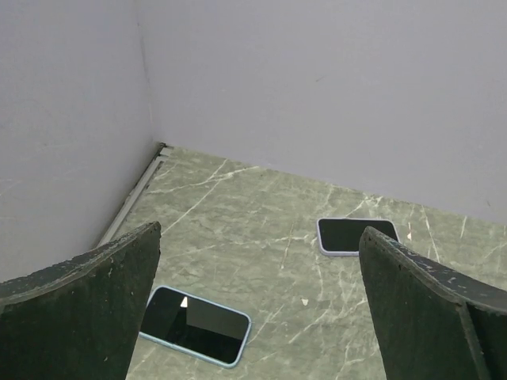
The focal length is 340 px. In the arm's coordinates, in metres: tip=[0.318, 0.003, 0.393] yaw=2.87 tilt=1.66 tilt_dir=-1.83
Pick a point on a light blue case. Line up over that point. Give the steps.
Light blue case: at (179, 348)
Going straight down, the gripper lands: below the picture
Error right in the picture ≈ -0.068 m
Error up in the picture ≈ 0.079 m
Picture right, in the arm's axes = (cos(yaw), sin(yaw)) = (cos(2.87), sin(2.87)) = (-0.963, 0.268)
Picture up, in the arm's axes = (-sin(yaw), cos(yaw)) = (-0.268, -0.963)
Move = error right · picture right + error up · picture up = -0.068 · (-0.963, 0.268) + 0.079 · (-0.268, -0.963) = (0.044, -0.094) m
Goal = tip + move = (0.318, 0.003) + (0.044, -0.094) = (0.362, -0.091) m
Length of the move = √(0.044² + (-0.094)²) = 0.104 m
Already lined up (within 0.02 m)? 0.104 ≥ 0.02, so no
